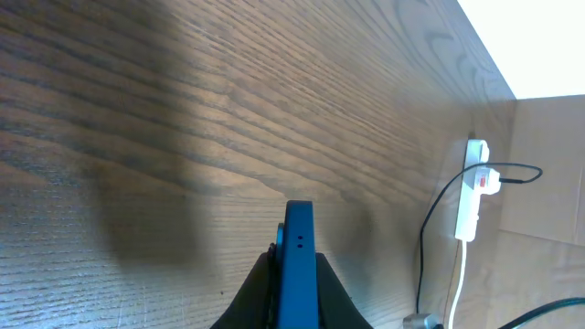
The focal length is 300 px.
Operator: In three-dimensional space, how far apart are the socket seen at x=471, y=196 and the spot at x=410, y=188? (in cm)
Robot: 23.7
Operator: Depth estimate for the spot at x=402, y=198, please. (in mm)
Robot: 418
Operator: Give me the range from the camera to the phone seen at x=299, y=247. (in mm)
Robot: 86
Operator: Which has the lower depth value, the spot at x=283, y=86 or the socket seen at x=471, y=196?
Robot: spot at x=283, y=86
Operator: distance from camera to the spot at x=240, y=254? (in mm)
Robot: 229
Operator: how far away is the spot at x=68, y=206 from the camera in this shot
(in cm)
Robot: 15.0
